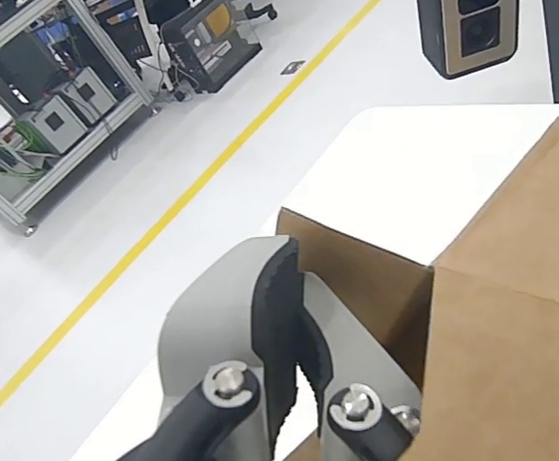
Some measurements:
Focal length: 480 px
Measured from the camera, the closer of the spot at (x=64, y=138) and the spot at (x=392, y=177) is the spot at (x=392, y=177).
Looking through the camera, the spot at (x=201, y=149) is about 8 feet away.
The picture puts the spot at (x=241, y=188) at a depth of 7 feet.
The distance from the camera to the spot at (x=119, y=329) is 6 feet.
